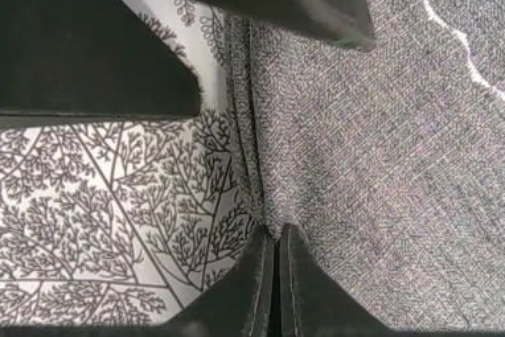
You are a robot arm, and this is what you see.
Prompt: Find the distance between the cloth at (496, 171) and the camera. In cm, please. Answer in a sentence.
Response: As far as I can tell, the cloth at (496, 171) is 17 centimeters from the camera.

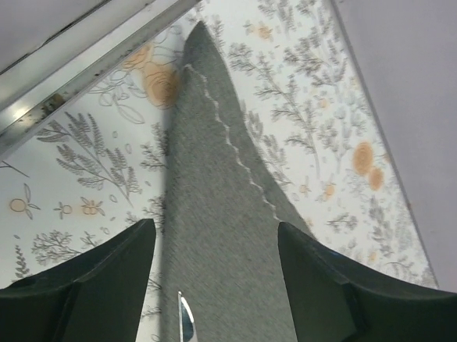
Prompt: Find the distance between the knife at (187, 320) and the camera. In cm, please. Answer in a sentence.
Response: As far as I can tell, the knife at (187, 320) is 26 centimeters from the camera.

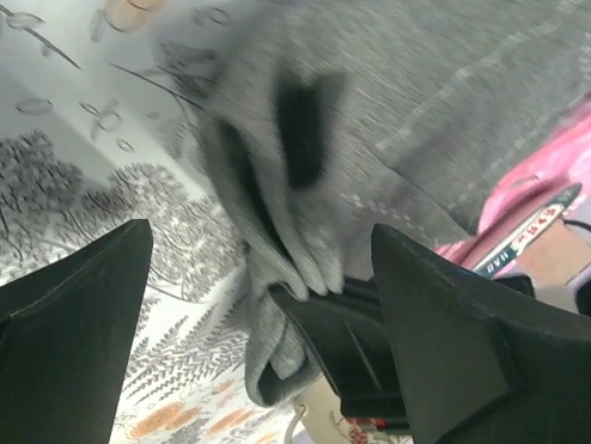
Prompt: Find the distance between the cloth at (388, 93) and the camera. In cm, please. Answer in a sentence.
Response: As far as I can tell, the cloth at (388, 93) is 18 centimeters from the camera.

